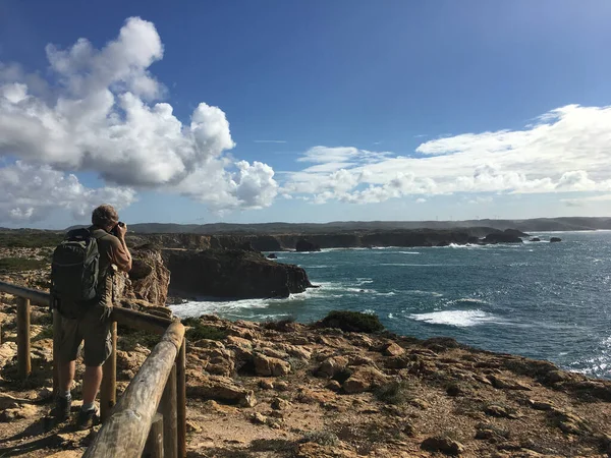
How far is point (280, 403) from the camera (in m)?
7.625
